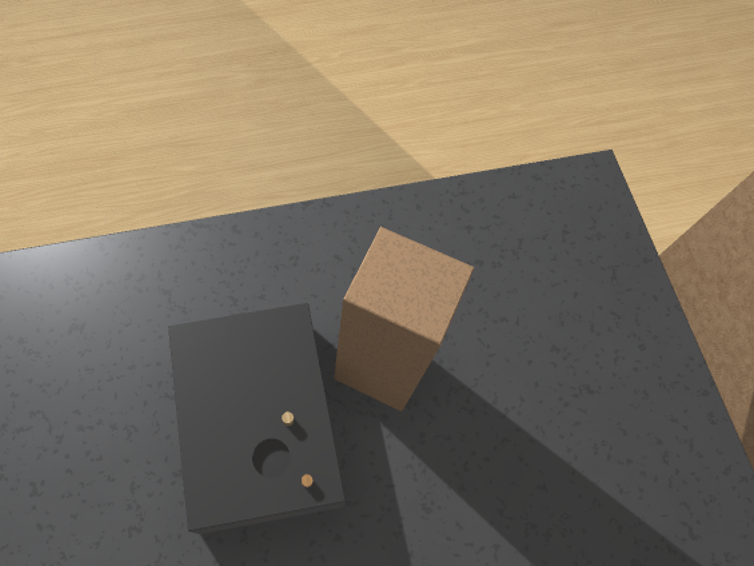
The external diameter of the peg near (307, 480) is 0.8 centimetres.
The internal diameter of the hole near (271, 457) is 2.8 centimetres.
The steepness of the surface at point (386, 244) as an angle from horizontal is 0°.
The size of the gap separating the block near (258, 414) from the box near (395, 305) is 1.3 centimetres.
